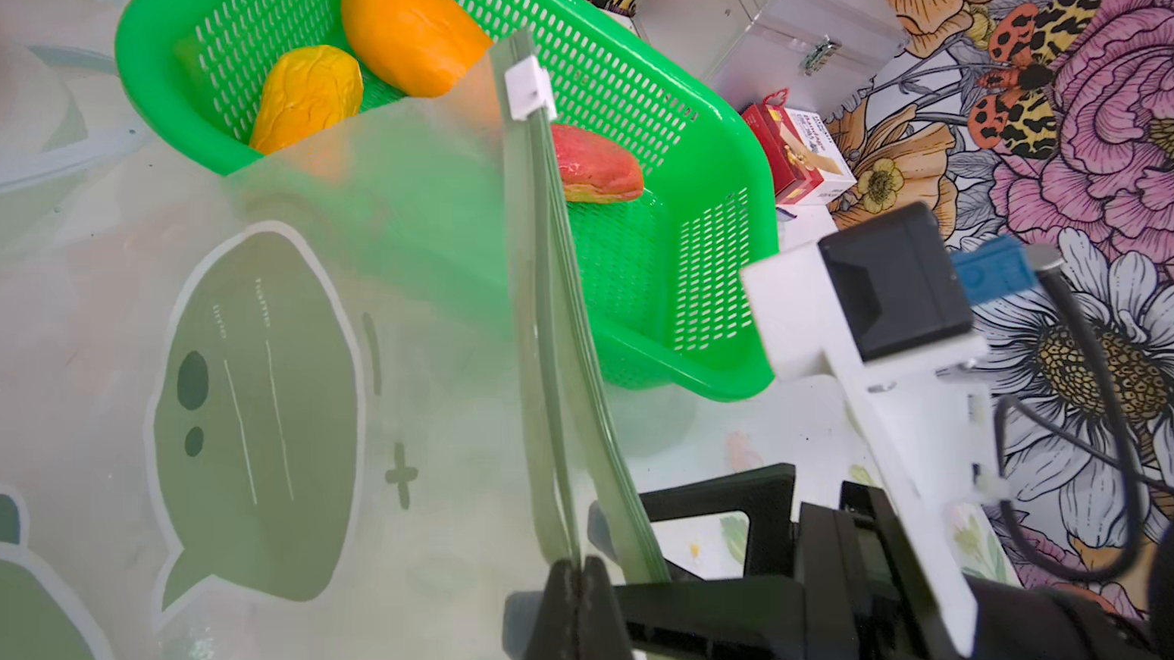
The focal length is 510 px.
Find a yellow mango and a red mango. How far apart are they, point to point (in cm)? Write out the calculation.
Yellow mango: pixel (309, 99), depth: about 29.9 cm
Red mango: pixel (599, 165), depth: about 40.3 cm
Gap across the image: about 17.3 cm
Depth gap = 40.3 - 29.9 = 10.4 cm
Distance = sqrt(gap across the image^2 + depth gap^2) = sqrt(17.3^2 + 10.4^2) = 20.2 cm
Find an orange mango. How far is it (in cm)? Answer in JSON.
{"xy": [414, 31], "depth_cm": 34.9}
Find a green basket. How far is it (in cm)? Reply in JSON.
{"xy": [699, 386], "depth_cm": 28.8}
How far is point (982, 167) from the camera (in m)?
0.585
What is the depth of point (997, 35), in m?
0.569
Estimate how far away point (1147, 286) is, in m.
0.484
